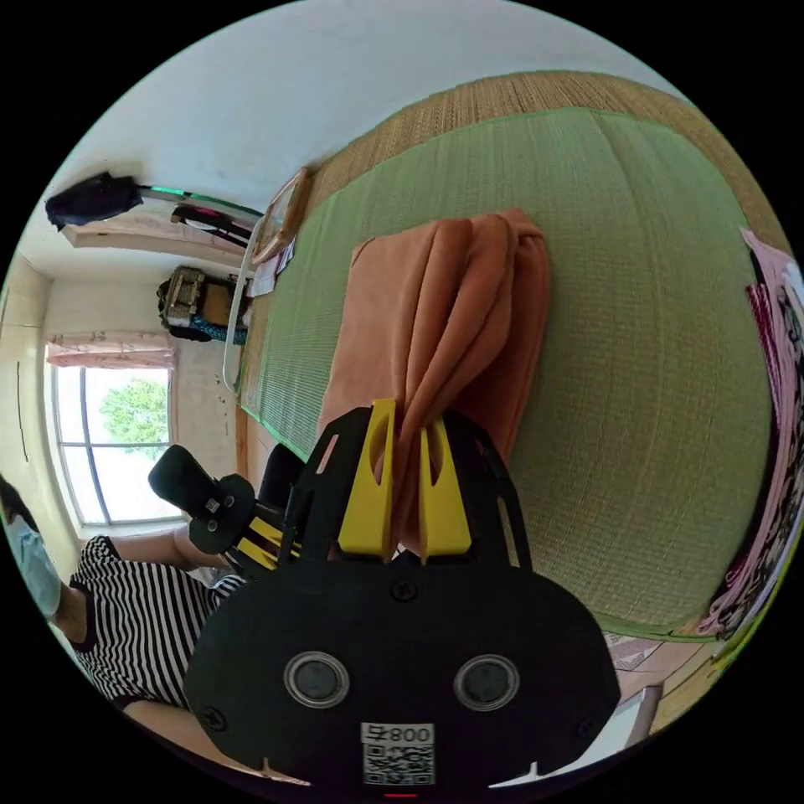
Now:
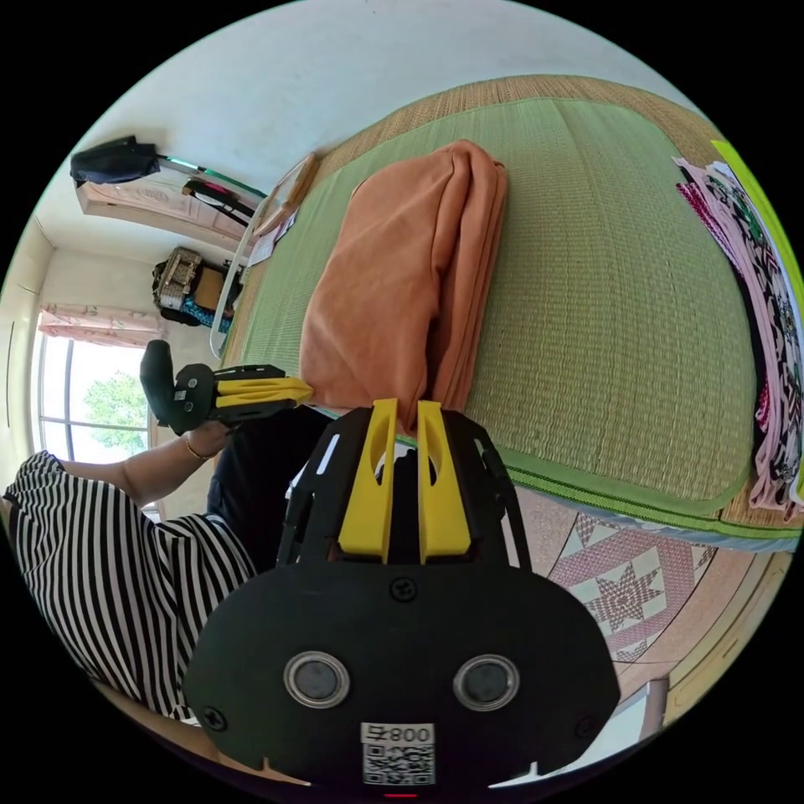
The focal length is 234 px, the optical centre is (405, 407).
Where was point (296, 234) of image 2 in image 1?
[297, 269]
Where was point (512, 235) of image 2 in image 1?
[549, 360]
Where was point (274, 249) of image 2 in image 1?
[276, 284]
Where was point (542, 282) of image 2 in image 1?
[572, 436]
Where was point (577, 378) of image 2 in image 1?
[580, 539]
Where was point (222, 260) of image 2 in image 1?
[226, 275]
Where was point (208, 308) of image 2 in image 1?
[219, 324]
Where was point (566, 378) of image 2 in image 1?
[571, 537]
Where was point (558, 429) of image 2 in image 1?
[554, 572]
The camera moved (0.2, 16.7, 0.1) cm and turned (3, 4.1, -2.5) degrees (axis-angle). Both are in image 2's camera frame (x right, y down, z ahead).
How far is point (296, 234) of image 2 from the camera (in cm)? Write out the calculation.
Match in image 1: (297, 269)
Lens distortion: too large to triangulate
Depth by eye ≈ 57.5 cm
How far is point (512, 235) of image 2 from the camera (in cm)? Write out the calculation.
Match in image 1: (549, 360)
Lens distortion: too large to triangulate
Depth by eye ≈ 20.8 cm
